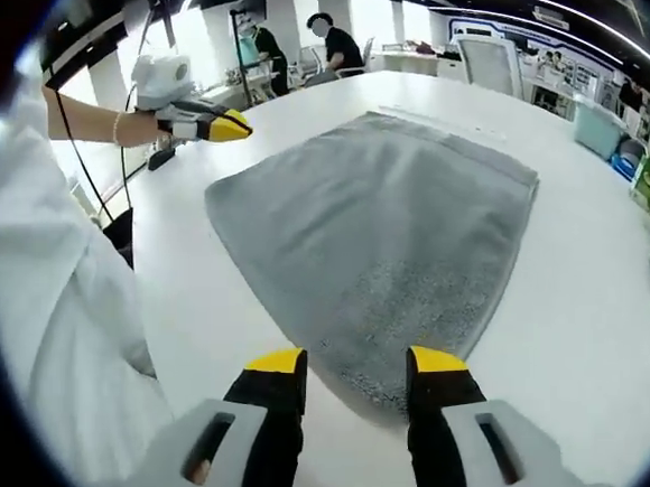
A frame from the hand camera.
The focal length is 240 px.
Prompt: Give the depth of the surface at 196,128 relative to the camera. Roughly is fine. Say it as you would aloud.
Response: Two hundred thirty-one millimetres.

Prompt: Along the viewing direction, how far away is the surface at 327,90? Roughly is fine. Say it as you would aloud.
Response: Six hundred eighty-four millimetres.

Prompt: What's the as-the-crow-flies distance from the surface at 327,90 to the surface at 445,76? Roughly is fine. Say it as you would aloud.
Response: Two thousand three hundred ten millimetres.

Prompt: how far away is the surface at 445,76 from the camera in this shot
Roughly is fine. Say it as you would aloud.
Response: One thousand nine hundred forty-six millimetres.

Prompt: Calculate the distance from the surface at 429,164 to the surface at 158,335. Roughly is fine. Say it as you would aloud.
Response: Three hundred fifty-nine millimetres.

Prompt: Tell me how far into the scene the surface at 429,164 sits, measured from the camera. Roughly is fine. Say it as you would aloud.
Response: Two hundred sixty-five millimetres.

Prompt: From this vantage point, how far off is the surface at 426,127? Roughly is fine. Say it as you would aloud.
Response: Three hundred fifty-four millimetres.

Prompt: Find the depth of the surface at 359,122. Roughly is fine. Say it as you would aloud.
Response: Three hundred ninety-nine millimetres.

